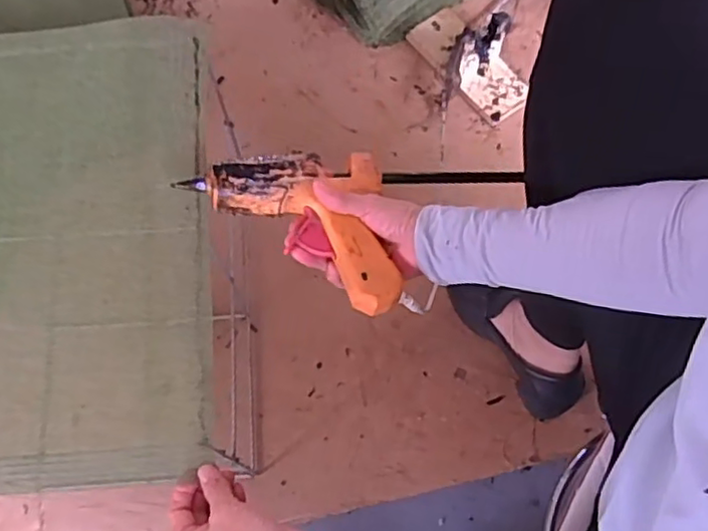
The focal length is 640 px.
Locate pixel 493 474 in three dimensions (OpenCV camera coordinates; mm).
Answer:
(170, 255, 754)

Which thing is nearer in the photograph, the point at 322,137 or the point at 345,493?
the point at 345,493

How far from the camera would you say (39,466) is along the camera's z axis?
1.686ft

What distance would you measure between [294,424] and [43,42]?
49.6 centimetres

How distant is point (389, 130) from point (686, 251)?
0.593 m

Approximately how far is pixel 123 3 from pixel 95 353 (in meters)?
0.710

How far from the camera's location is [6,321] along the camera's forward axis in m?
0.561

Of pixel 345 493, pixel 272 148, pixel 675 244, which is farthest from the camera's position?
pixel 272 148

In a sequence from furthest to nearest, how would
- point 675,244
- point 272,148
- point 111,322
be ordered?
point 272,148, point 111,322, point 675,244

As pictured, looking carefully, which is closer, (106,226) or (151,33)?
(106,226)

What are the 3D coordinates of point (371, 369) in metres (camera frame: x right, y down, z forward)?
(0.022, 0.136, 0.808)

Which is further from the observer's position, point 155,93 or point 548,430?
point 548,430

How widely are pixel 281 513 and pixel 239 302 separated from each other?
10.88 inches

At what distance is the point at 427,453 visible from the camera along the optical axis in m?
0.765

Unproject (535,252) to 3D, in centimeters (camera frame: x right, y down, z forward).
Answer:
(13.7, -0.8, 48.7)

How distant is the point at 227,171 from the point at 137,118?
0.129 m

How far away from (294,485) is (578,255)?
461 mm

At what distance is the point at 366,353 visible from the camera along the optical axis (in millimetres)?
815

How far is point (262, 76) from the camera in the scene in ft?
3.217

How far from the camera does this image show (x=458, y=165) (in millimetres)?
930

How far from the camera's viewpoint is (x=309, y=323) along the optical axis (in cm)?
82.6

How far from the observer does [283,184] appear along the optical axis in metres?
0.582

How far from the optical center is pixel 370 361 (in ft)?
2.662
